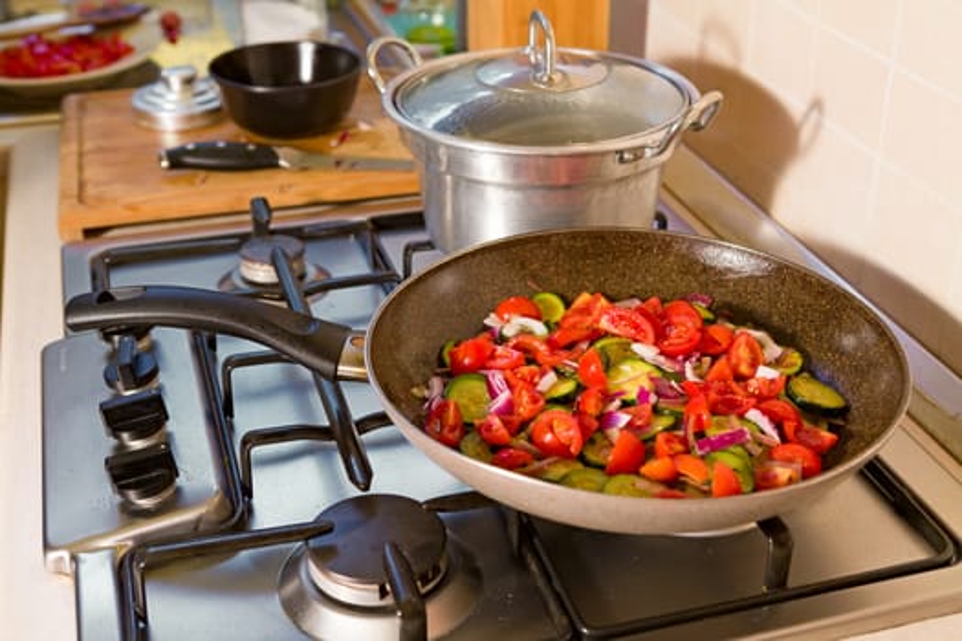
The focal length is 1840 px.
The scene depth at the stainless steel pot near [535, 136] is 122 cm.
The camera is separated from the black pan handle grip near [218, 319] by 109 cm.
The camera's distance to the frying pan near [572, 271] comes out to 119 cm.
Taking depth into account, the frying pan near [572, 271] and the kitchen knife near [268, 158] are 37 cm apart.
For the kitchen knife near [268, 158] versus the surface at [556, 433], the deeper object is the kitchen knife near [268, 158].
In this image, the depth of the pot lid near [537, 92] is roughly 124 cm.
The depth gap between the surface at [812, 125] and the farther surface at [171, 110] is 28 cm.
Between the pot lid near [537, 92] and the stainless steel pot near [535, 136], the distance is 4 cm.
